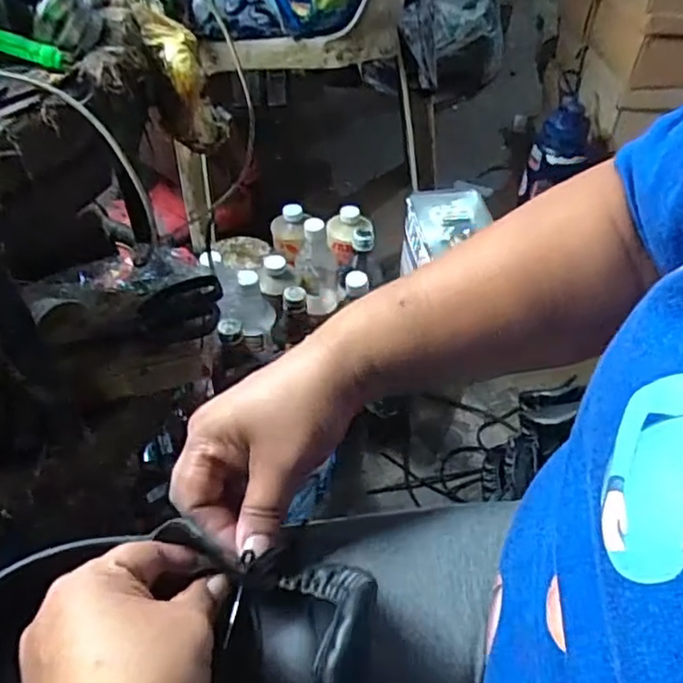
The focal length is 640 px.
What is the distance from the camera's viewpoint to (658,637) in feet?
0.481

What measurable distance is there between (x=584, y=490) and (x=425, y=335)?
0.491 feet

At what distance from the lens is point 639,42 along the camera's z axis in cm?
95.6

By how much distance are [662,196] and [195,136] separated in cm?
39.1

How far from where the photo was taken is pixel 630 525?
164 millimetres

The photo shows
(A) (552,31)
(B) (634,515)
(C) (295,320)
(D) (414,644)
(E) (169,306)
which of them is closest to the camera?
(B) (634,515)

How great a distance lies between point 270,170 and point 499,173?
50.1 centimetres

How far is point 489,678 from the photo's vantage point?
0.227 meters

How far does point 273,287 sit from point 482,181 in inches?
26.76

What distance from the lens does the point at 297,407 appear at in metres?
0.313

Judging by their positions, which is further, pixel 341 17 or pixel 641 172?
pixel 341 17

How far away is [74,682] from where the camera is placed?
0.216 m

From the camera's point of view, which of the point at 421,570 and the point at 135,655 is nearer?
the point at 135,655

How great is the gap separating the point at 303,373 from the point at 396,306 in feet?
0.194

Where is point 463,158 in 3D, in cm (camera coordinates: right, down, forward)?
(30.2, -44.8, 158.9)

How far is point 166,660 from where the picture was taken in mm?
227

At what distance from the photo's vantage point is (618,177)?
0.325 metres

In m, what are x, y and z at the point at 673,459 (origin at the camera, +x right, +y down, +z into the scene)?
(0.085, 0.030, 0.160)

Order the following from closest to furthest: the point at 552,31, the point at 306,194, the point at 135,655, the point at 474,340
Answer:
the point at 135,655 < the point at 474,340 < the point at 306,194 < the point at 552,31

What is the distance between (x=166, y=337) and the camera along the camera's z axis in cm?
56.1

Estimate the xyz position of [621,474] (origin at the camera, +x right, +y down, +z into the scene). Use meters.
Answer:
(0.077, 0.037, 0.172)

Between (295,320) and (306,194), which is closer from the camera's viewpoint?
(295,320)

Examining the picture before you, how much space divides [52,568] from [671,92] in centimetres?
110.3
